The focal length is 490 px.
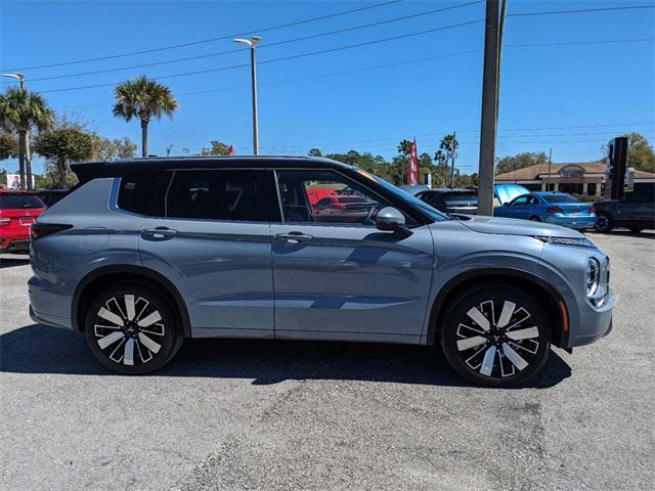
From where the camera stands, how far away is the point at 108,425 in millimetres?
3346

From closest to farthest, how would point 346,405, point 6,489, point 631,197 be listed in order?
point 6,489 → point 346,405 → point 631,197

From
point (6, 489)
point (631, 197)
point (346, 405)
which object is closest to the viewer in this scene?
point (6, 489)

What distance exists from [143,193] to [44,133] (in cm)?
3625

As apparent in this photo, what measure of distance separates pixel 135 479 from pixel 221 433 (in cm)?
63

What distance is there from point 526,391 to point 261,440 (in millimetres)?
2131

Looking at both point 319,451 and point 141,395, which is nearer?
point 319,451

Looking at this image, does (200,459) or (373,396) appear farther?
(373,396)

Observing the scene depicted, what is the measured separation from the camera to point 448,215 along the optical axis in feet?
14.8

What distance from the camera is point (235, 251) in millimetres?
4020

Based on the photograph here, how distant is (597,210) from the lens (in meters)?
18.6

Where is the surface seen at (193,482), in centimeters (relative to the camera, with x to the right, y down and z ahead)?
(-74, 132, 270)

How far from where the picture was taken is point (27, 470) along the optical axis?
9.25ft

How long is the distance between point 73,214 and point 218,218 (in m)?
1.34

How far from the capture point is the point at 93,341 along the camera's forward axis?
4230 mm

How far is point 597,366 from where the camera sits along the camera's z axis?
172 inches

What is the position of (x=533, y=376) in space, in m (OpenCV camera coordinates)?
(1.75, 1.11, 4.11)

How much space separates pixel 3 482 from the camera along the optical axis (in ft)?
8.87

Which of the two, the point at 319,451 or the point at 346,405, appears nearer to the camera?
the point at 319,451

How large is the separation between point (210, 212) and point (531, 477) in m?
3.06

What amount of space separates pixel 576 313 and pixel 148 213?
11.9 ft

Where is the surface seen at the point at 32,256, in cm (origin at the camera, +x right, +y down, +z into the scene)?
(-267, 10, 439)

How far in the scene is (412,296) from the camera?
3885mm
